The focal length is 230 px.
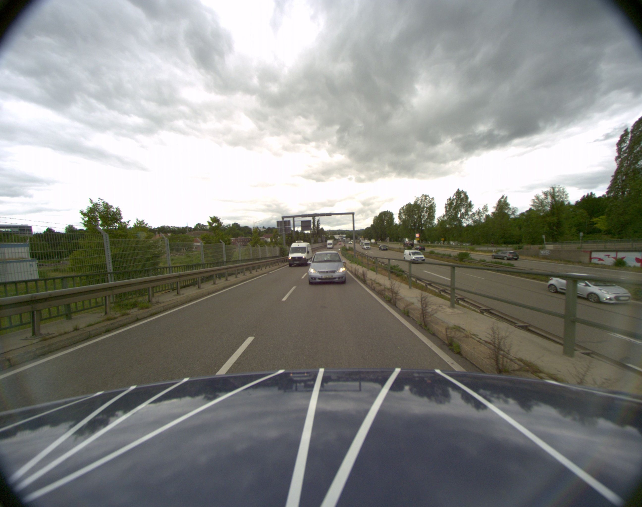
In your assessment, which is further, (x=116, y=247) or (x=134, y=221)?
(x=134, y=221)

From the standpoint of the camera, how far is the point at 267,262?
20.2m

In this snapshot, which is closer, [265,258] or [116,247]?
[116,247]

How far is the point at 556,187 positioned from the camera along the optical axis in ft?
152

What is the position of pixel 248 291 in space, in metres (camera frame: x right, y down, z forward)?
(-3.26, 1.58, 9.93)

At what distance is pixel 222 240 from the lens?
16.5 m

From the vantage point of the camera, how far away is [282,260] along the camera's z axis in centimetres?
2629

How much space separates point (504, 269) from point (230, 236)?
28135 mm

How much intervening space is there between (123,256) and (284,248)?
2297 centimetres

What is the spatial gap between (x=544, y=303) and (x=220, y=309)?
18337 millimetres

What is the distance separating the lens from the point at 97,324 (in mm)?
5127

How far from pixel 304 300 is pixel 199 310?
130 inches

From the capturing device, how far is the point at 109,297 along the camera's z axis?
5444mm

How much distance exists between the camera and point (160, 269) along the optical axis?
28.1 ft

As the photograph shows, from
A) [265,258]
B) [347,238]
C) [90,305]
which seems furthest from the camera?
[347,238]

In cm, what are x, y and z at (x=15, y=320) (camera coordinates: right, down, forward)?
(-511, 108, 375)

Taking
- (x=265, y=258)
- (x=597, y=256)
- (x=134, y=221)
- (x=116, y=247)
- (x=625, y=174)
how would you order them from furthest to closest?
(x=625, y=174)
(x=597, y=256)
(x=265, y=258)
(x=134, y=221)
(x=116, y=247)

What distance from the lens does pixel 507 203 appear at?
60.2 m

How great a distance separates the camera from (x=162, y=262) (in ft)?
28.3

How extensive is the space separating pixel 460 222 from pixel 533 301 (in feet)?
241

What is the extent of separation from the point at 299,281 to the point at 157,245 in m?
6.75

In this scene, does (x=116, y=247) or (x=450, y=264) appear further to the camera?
(x=450, y=264)

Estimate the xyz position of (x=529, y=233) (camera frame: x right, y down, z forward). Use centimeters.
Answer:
(4954, -529, 5383)
